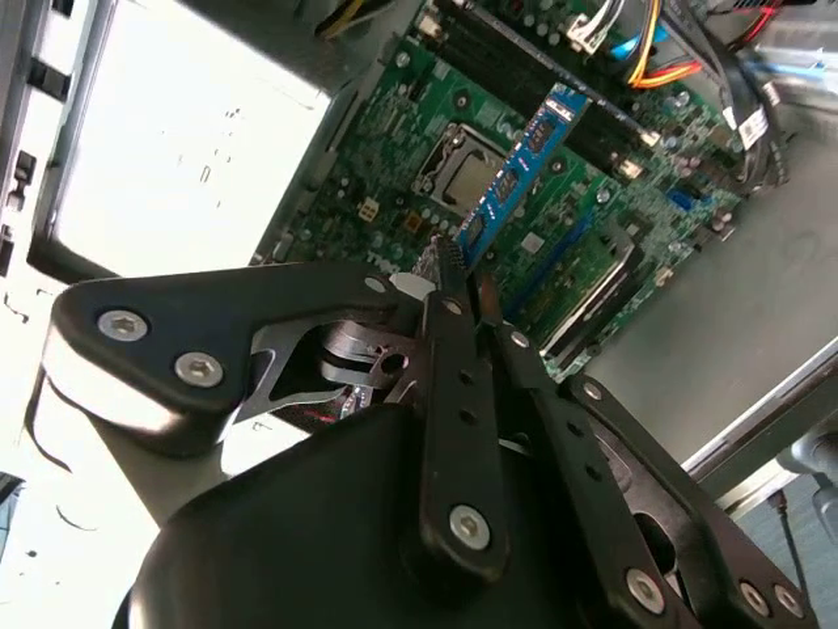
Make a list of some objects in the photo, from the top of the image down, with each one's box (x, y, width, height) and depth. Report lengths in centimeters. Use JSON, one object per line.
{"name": "black cable bundle", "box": [663, 0, 124, 194], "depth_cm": 25.1}
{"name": "black RAM slot", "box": [426, 0, 229, 143], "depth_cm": 29.8}
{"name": "yellow and red wire", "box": [627, 0, 34, 86], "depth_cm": 28.3}
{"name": "yellow and red wire", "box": [628, 7, 150, 82], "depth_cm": 28.2}
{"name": "green expansion card", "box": [282, 37, 458, 340], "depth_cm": 33.2}
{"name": "black RAM slot", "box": [580, 107, 73, 52], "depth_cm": 31.6}
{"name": "black RAM slot", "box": [566, 118, 66, 63], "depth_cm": 32.7}

